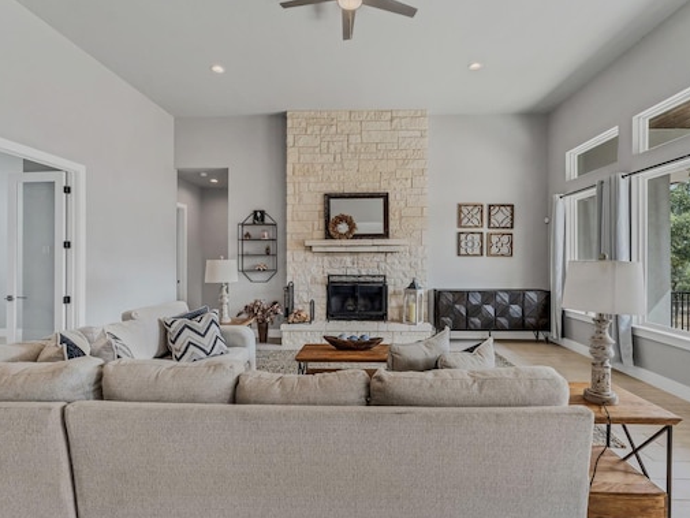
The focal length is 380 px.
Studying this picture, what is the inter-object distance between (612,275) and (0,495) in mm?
2649

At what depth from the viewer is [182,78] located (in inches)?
182

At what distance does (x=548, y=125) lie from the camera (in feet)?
18.6

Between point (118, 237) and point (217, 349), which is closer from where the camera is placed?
point (217, 349)

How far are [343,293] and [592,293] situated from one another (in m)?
4.13

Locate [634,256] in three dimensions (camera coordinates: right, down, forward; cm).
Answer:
(310, -3, 391)

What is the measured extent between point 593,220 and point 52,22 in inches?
248

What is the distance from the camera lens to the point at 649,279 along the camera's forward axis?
382 centimetres

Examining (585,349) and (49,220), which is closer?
(49,220)

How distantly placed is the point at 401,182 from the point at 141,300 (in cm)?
397

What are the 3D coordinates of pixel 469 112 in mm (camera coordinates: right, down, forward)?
(1905, -2233, 5647)

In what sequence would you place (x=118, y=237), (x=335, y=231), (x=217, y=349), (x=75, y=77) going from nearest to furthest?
(x=217, y=349), (x=75, y=77), (x=118, y=237), (x=335, y=231)

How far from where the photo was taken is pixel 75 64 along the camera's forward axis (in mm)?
3930

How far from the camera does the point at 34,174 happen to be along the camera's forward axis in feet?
13.1

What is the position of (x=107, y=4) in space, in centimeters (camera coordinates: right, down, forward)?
(-202, -217, 325)

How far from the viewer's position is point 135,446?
1.37 meters

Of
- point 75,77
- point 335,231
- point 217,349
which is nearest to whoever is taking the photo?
point 217,349

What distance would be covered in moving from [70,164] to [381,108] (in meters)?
3.90

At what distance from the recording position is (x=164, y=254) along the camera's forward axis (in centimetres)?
571

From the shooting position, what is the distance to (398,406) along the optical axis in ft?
4.55

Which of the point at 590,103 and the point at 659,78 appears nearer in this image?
the point at 659,78

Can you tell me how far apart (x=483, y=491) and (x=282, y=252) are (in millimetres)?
4994

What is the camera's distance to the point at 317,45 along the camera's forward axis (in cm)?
383
